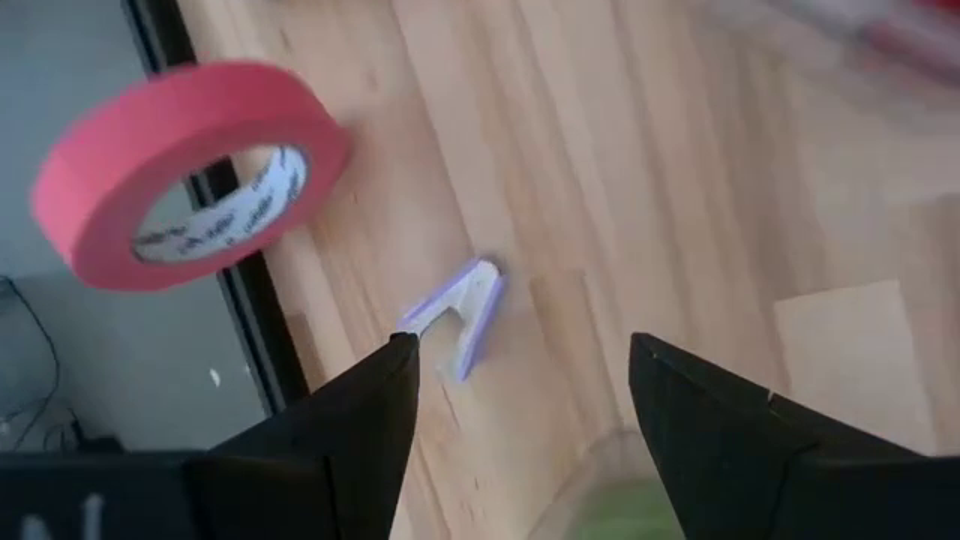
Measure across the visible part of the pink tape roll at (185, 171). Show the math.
Physical size ~ 10.9 cm
Edges: (58, 251), (315, 97)
Apparent size = sqrt((315 - 58)**2 + (251 - 97)**2) = 300 px
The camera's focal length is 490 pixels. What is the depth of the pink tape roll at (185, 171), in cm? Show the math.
Depth = focal length * physical size / apparent size = 490 * 10.9 / 300 = 17.8 cm
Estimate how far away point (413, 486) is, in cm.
28.1
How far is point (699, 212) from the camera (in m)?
0.196
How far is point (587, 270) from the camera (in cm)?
21.8
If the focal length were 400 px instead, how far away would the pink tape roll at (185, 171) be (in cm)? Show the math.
Depth = focal length * physical size / apparent size = 400 * 10.9 / 300 = 14.5 cm
